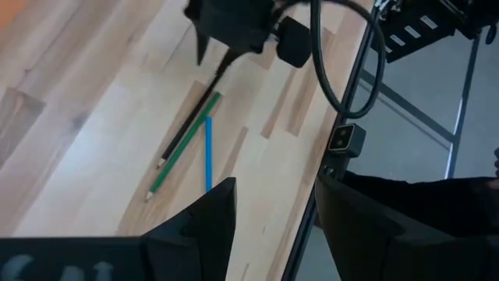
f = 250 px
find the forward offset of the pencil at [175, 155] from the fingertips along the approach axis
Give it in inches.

Approx. 8.2 in.

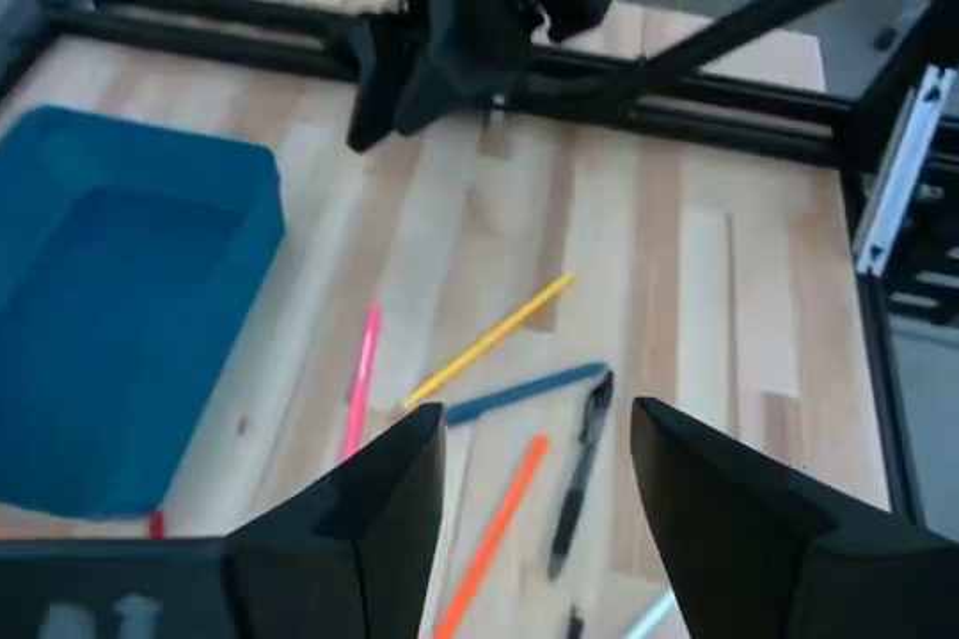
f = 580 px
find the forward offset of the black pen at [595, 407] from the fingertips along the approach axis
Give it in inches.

Approx. 9.8 in.

